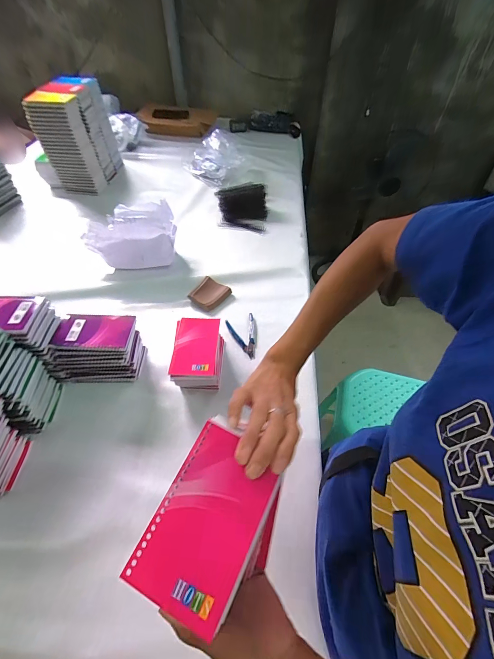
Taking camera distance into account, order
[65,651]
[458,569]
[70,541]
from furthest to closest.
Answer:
1. [70,541]
2. [65,651]
3. [458,569]

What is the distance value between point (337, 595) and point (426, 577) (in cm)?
17.2

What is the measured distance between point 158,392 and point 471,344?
0.546 m

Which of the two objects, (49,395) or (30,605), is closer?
(30,605)

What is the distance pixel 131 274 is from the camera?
33.57 inches

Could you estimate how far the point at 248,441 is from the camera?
26.1 centimetres

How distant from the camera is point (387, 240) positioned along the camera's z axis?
0.388 meters

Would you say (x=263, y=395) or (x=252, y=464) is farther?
(x=263, y=395)

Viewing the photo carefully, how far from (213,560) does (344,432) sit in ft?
2.131

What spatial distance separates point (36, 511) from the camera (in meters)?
0.477

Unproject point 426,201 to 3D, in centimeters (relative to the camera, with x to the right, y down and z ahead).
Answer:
(120.3, -85.7, 195.6)

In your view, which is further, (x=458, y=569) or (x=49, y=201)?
(x=49, y=201)

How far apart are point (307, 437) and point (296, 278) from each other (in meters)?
0.450

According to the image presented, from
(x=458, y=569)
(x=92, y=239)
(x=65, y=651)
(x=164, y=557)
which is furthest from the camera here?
(x=92, y=239)

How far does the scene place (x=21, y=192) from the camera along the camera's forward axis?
44.97 inches

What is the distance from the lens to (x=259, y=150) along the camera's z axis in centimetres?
146.2

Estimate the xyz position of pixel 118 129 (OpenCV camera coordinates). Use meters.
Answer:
(-0.598, -0.931, 1.361)

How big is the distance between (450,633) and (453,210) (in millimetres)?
333

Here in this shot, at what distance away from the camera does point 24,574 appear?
430 mm

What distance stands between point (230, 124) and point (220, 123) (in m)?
0.087

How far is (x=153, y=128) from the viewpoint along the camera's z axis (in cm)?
151.4

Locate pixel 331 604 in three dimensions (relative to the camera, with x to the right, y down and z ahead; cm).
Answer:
(9.4, 30.5, 32.4)

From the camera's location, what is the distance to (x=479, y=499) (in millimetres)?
182
